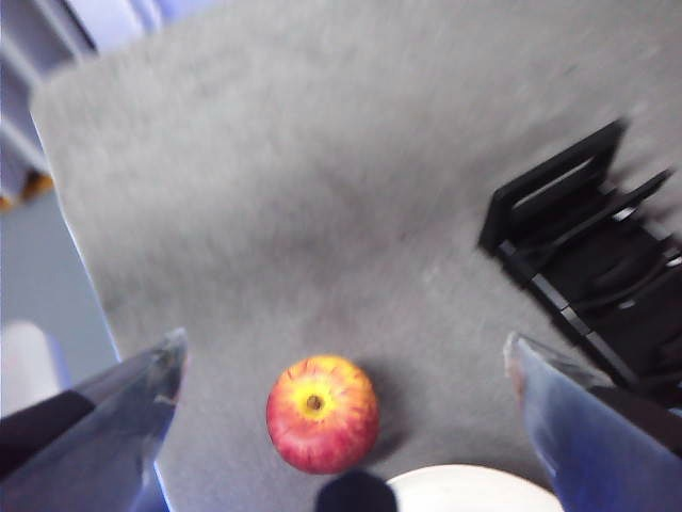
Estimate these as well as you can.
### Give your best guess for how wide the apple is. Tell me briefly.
Close to 0.067 m.

